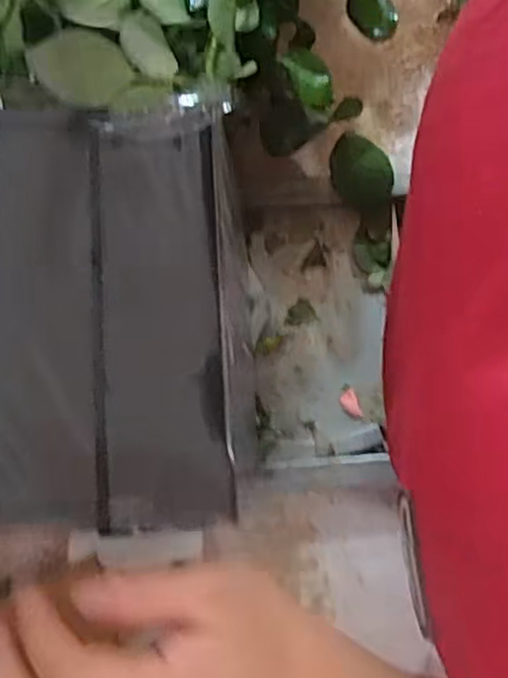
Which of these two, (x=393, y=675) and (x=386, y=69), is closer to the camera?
(x=393, y=675)

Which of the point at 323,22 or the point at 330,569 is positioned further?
the point at 323,22

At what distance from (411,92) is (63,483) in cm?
39.7

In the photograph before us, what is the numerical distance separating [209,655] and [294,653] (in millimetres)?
41

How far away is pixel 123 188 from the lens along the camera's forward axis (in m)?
0.378

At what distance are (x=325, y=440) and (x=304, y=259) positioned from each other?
0.133 metres

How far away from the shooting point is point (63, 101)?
0.379 meters

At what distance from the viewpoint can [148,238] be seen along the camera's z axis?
38.0 centimetres

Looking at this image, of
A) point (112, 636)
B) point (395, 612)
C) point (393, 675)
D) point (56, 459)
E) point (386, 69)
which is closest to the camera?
point (112, 636)

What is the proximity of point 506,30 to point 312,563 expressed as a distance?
39.8 cm

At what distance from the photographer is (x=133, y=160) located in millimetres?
376

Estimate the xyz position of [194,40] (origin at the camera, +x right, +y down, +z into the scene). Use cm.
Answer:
(-3.4, -17.4, 41.1)

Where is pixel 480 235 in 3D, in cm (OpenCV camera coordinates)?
(6.6, -3.0, 19.9)

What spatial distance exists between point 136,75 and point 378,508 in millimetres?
323

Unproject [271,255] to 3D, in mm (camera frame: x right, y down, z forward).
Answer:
(14, -63, 536)

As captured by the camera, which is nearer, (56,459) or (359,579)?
(56,459)

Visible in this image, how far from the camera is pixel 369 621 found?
0.494 meters

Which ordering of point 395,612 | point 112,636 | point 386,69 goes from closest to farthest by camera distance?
point 112,636 → point 395,612 → point 386,69

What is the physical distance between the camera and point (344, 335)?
0.522 meters

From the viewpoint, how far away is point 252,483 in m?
0.487

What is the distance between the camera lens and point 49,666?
0.918ft

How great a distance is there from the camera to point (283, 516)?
0.517 m

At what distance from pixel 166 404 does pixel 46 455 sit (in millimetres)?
59
